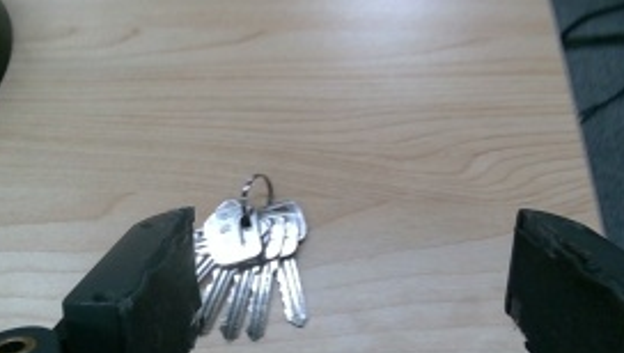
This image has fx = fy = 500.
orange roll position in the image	Can't see any orange roll
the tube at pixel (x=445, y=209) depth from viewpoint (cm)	Not in frame
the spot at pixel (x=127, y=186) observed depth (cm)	21.8
